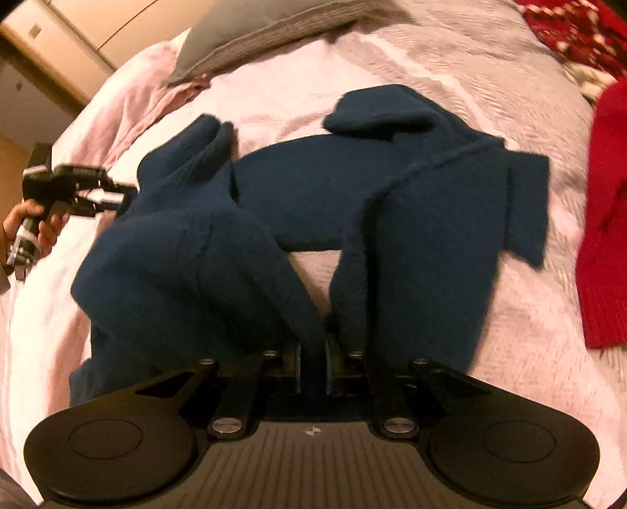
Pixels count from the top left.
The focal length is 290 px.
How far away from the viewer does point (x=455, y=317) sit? about 0.131 meters
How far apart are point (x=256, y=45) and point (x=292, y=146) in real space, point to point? about 0.290 meters
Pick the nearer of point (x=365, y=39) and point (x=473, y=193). point (x=473, y=193)
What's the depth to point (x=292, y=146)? about 0.216 meters
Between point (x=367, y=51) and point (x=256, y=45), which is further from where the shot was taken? point (x=256, y=45)
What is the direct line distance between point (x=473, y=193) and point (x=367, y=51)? about 0.256 meters
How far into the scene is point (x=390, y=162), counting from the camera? about 0.188 meters
